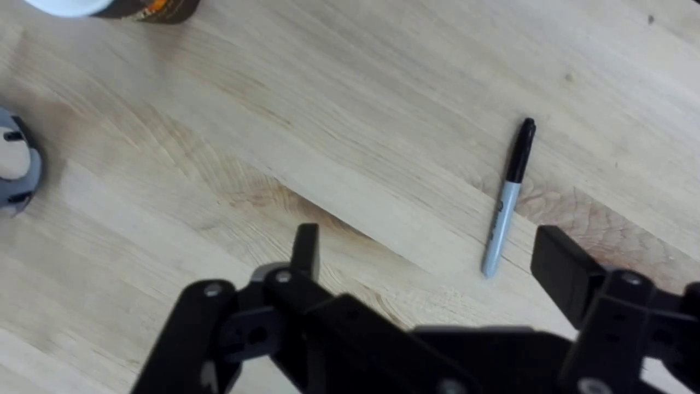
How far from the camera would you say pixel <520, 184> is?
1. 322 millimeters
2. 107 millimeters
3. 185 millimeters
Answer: 1
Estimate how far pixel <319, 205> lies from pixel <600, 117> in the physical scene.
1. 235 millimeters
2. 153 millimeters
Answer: 1
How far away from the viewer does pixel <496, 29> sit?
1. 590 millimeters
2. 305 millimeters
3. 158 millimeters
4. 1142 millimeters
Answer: 2
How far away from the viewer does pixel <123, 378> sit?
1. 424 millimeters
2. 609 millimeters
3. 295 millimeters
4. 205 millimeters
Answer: 1
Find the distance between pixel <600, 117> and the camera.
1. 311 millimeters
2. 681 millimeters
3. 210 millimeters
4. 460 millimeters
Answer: 1
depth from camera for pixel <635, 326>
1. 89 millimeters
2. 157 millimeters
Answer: 1
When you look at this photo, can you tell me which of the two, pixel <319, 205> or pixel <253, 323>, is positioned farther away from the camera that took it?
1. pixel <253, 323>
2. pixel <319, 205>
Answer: 2
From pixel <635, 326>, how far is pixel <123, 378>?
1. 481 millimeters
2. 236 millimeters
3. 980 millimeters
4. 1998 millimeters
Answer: 1
